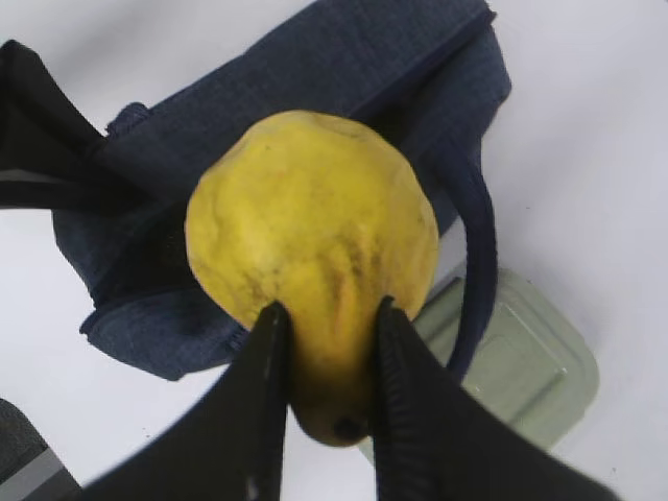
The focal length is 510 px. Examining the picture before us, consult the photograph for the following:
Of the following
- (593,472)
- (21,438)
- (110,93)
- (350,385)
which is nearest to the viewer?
(350,385)

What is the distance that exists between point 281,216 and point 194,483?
0.061m

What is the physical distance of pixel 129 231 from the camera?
24.6 cm

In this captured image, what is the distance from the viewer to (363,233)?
0.111 meters

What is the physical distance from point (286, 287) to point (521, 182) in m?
0.323

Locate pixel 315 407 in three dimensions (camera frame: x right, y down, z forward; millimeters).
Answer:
(-4, 37, 108)

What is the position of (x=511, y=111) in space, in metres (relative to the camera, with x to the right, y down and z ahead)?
(0.137, -0.094, 0.401)

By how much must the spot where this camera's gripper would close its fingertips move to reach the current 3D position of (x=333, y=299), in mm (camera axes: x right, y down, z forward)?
(1, -11, -15)

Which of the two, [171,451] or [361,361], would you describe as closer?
[171,451]

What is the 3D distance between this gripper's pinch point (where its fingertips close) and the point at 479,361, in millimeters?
212

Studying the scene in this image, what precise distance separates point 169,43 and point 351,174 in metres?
0.375

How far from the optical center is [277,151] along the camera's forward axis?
0.385ft

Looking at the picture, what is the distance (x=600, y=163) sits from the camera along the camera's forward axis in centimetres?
38.9

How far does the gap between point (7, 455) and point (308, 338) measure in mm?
1401

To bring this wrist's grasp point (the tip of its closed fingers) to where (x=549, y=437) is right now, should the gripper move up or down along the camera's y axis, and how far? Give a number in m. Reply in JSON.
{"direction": "down", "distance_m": 0.093}

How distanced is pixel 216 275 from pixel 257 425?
54 millimetres

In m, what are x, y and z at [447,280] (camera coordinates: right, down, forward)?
(0.079, 0.035, 0.364)

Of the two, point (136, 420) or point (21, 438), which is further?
point (21, 438)

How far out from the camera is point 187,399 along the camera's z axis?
0.373 m

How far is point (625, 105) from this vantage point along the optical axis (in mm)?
397

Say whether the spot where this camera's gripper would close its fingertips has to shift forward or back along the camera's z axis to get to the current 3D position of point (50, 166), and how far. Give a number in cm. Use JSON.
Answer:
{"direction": "forward", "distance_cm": 7.7}

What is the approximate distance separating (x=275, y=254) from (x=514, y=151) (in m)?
0.329

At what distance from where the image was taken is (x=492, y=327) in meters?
0.310

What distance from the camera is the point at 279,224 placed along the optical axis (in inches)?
4.32

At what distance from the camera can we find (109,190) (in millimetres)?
229

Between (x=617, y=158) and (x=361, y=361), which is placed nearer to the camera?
(x=361, y=361)

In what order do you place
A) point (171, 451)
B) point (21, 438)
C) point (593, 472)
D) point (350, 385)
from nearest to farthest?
point (171, 451) → point (350, 385) → point (593, 472) → point (21, 438)
